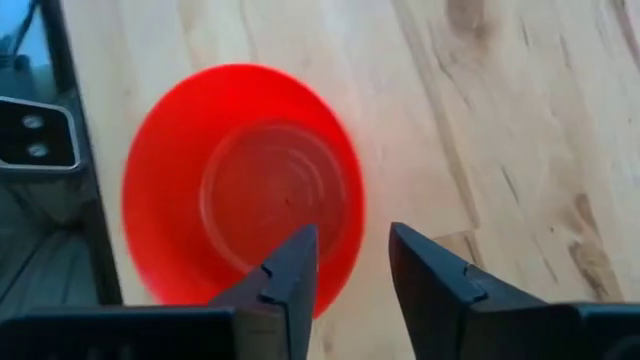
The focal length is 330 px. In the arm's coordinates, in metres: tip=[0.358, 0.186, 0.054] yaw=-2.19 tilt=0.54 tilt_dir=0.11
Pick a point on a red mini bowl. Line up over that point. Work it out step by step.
Red mini bowl: at (243, 173)
Where the gripper would land: (391, 224)
Error right in the picture: about -0.082 m
Error up in the picture: about 0.027 m
Picture right, in the arm's axes = (cos(yaw), sin(yaw)) = (cos(-2.19), sin(-2.19)) = (-0.580, -0.814)
Picture up, in the arm's axes = (-sin(yaw), cos(yaw)) = (0.814, -0.580)
Move = error right * picture right + error up * picture up = -0.082 * (-0.580, -0.814) + 0.027 * (0.814, -0.580) = (0.070, 0.051) m
New position = tip + move = (0.358, 0.186) + (0.070, 0.051) = (0.428, 0.237) m
Length of the move = sqrt(0.070^2 + 0.051^2) = 0.087 m
Already lined up (within 0.02 m)? 0.087 >= 0.02, so no
